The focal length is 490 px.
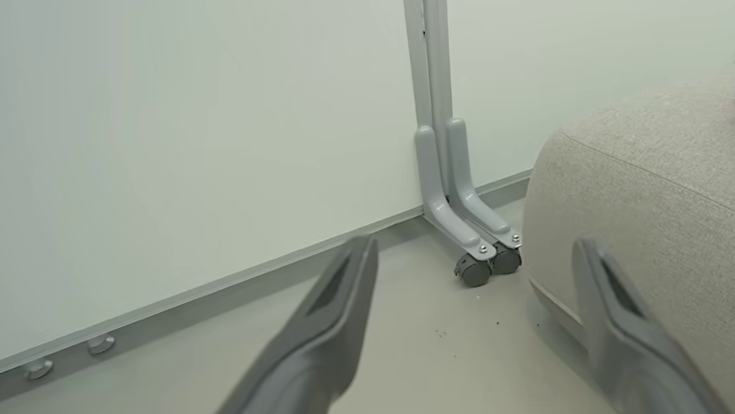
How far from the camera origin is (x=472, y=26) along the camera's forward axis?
0.848 metres

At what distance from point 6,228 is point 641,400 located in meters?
0.799

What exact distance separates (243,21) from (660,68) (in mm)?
953

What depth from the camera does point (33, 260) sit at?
0.723 meters

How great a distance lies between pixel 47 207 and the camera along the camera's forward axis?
70.6 centimetres

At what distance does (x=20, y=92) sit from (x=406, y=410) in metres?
0.610

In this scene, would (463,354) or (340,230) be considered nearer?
(463,354)

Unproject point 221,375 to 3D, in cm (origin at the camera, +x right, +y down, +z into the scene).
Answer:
(-21.2, 25.0, 75.9)

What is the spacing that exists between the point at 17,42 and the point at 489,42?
673 millimetres

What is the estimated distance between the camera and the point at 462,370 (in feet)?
2.240

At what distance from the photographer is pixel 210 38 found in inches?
27.73

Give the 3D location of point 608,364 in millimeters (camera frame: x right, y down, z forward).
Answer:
(43, 28, 80)

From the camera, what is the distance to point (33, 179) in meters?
0.686

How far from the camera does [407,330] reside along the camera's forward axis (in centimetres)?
76.9

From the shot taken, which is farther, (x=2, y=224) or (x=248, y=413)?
(x=2, y=224)

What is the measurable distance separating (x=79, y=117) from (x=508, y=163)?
72.6cm

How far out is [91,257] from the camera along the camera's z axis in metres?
0.752

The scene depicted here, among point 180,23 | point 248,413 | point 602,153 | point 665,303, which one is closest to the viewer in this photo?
point 248,413

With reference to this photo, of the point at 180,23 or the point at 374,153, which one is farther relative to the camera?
the point at 374,153

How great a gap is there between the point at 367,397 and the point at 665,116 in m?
0.526

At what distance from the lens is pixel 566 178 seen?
54.3cm

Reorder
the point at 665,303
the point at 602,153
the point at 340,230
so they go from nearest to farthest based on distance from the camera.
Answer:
1. the point at 665,303
2. the point at 602,153
3. the point at 340,230

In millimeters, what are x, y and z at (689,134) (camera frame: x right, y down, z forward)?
(333, -78, 457)
